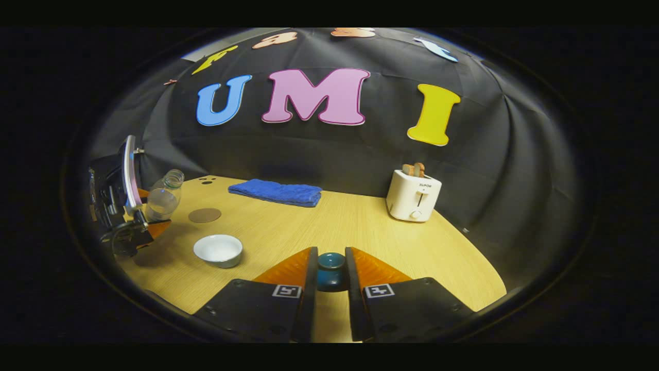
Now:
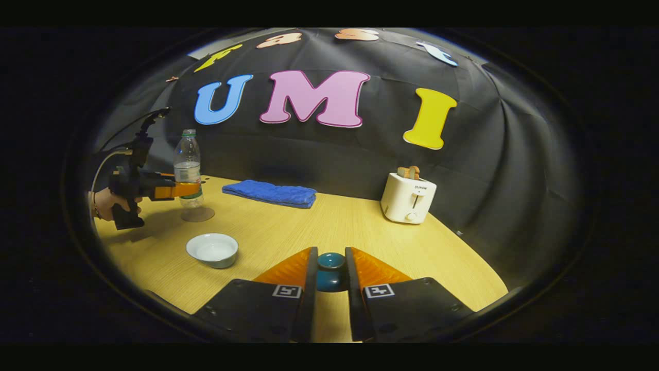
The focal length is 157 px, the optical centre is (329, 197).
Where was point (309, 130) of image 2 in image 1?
[311, 128]
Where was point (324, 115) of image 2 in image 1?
[325, 113]
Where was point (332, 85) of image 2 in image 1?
[332, 83]
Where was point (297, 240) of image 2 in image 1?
[301, 240]
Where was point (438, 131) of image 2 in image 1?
[443, 127]
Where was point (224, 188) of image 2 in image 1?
[230, 188]
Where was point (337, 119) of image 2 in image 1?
[340, 117]
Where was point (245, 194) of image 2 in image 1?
[251, 193]
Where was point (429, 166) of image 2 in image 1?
[434, 162]
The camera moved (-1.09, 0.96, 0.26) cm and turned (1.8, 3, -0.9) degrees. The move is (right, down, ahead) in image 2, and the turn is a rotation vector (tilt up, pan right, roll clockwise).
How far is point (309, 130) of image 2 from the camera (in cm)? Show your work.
Match in image 1: (311, 128)
Lens distortion: too large to triangulate
Estimated depth ≈ 49.1 cm
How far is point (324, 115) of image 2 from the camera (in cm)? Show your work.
Match in image 1: (325, 113)
Lens distortion: too large to triangulate
Estimated depth ≈ 45.6 cm
